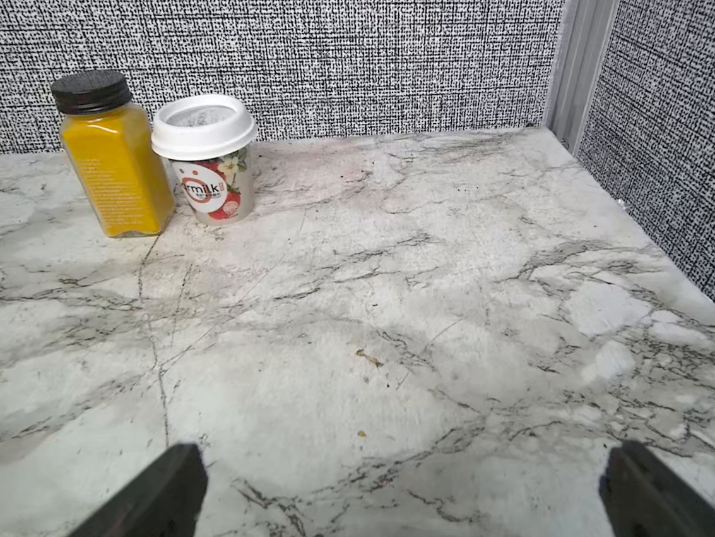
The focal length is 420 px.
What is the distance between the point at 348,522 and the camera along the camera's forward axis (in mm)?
192

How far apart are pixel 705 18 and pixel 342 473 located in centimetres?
38.6

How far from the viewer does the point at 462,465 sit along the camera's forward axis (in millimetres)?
204

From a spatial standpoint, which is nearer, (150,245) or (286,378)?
(286,378)

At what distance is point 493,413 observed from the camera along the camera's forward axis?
0.724 ft

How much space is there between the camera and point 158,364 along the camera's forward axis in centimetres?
26.2

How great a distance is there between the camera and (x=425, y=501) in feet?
0.636

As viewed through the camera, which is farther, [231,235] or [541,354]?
[231,235]

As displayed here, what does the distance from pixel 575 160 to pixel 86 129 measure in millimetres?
413

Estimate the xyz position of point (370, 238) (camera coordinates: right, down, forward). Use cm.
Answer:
(1.1, -2.3, 33.3)

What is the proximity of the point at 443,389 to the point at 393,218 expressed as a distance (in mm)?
155

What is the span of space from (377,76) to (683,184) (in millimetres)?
299

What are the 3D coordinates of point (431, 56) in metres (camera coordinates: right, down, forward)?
(0.077, -0.205, 0.419)

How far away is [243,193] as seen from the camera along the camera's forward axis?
0.344 meters

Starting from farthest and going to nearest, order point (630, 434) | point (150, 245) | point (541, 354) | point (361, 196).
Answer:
point (361, 196), point (150, 245), point (541, 354), point (630, 434)

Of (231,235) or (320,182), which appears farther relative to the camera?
(320,182)

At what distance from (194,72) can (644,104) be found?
0.428 metres

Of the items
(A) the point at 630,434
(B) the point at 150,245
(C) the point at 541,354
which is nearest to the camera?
(A) the point at 630,434

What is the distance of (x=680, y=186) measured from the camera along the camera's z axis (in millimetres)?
320

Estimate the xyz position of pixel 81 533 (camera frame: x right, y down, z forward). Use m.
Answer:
(-0.044, 0.040, 0.078)

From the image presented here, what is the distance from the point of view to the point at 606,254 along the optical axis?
30.3 cm

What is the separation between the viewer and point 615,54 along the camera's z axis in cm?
36.6

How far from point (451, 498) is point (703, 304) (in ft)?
0.698
